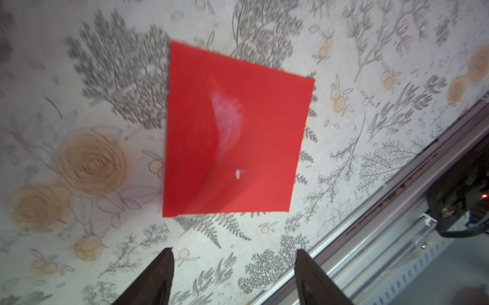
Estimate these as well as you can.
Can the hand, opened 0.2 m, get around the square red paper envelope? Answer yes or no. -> Yes.
